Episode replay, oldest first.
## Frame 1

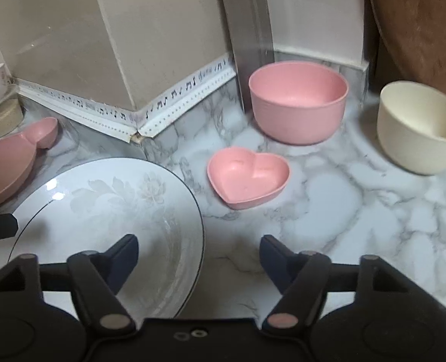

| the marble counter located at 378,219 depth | 22.1 cm |
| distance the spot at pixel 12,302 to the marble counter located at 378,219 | 25.3 cm |
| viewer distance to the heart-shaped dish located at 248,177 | 27.0 cm |
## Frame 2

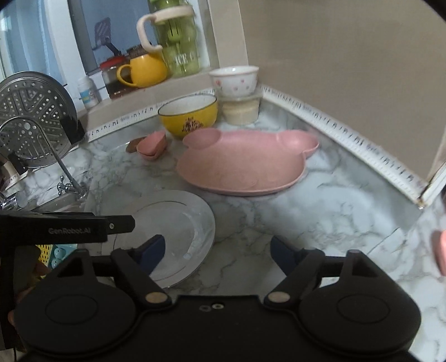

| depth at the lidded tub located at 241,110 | 42.9 cm |
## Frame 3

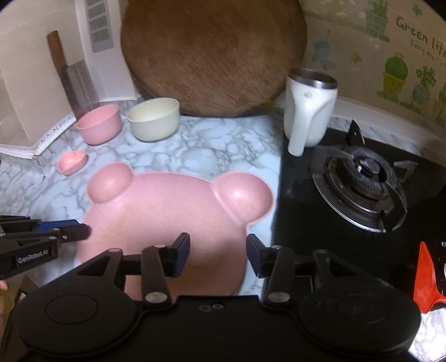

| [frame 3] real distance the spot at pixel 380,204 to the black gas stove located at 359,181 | 5.6 cm |
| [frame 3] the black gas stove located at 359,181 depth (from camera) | 25.4 cm |
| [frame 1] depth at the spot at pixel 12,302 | 5.1 cm |
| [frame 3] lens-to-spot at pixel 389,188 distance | 22.2 cm |
